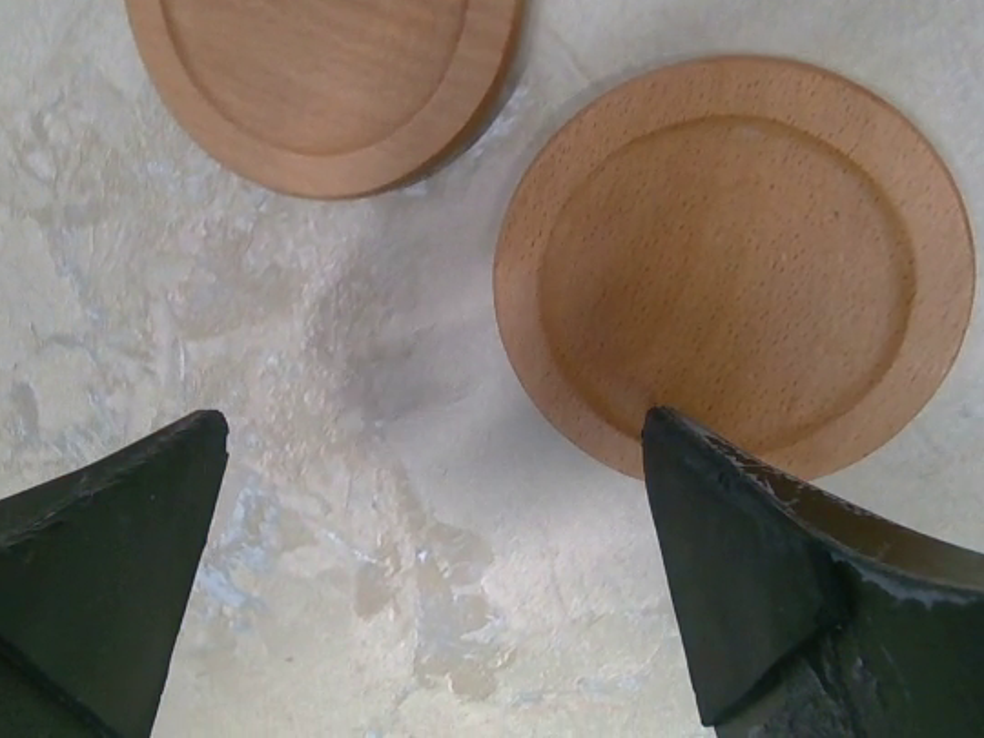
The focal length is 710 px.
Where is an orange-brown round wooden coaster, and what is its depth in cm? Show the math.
Pixel: (737, 246)
Opposite edges: (496, 263), (974, 269)
Apparent span = √((974 - 496)² + (269 - 263)²) = 478 px
Physical span ≈ 9.0 cm
Distance from the camera = focal length × physical span / apparent span = 710 × 9.0 / 478 = 13.4 cm
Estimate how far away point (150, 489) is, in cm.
11.1
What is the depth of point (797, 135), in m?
0.13
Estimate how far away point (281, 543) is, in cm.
20.3
